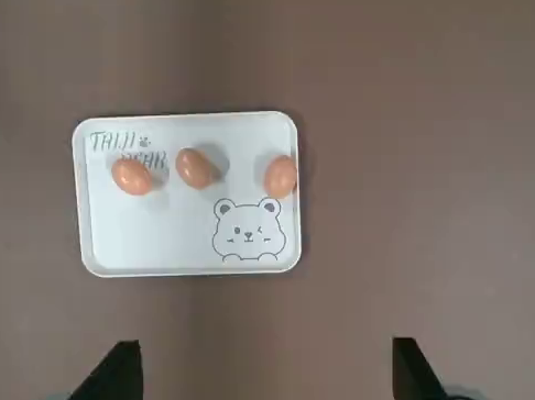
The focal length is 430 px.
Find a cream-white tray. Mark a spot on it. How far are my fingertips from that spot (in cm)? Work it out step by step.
Where the fingertips would meet: at (270, 341), depth ≈ 15.6 cm
Cream-white tray: at (188, 240), depth ≈ 59.9 cm
Ahead = object depth - fingertip depth = 59.9 - 15.6 = 44.3 cm
Right of the fingertips ≈ -13.9 cm
Down from the fingertips ≈ 1.3 cm
Distance = √(ahead² + right² + down²) = √(44.3² + (-13.9)² + 1.3²) = 46.4 cm
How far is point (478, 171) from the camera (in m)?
0.582
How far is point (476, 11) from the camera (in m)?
0.564
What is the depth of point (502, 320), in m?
0.597
